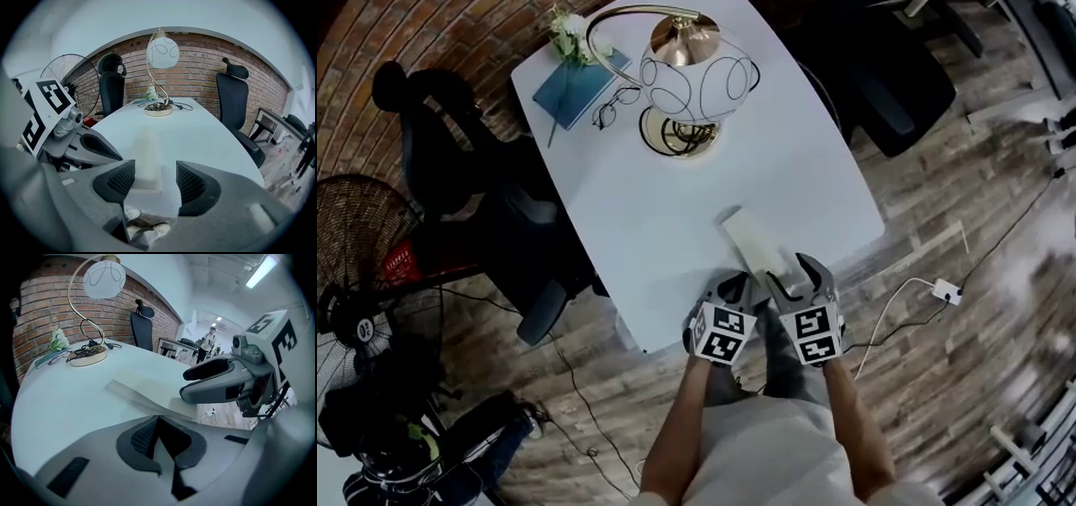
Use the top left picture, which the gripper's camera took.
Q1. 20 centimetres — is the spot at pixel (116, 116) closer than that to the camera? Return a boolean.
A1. false

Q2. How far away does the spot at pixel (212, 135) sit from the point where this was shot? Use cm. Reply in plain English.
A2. Along the camera's viewing axis, the spot at pixel (212, 135) is 19.7 centimetres out.

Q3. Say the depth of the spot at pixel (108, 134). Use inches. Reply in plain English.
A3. The depth of the spot at pixel (108, 134) is 9.7 inches.

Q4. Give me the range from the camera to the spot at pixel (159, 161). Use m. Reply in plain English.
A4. The distance between the lens and the spot at pixel (159, 161) is 0.149 metres.

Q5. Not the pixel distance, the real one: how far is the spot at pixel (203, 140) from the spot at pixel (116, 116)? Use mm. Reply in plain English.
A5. A straight line from the spot at pixel (203, 140) to the spot at pixel (116, 116) would be 432 millimetres long.

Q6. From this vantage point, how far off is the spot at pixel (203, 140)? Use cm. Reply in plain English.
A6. Measured from the camera, the spot at pixel (203, 140) is 18.6 centimetres away.

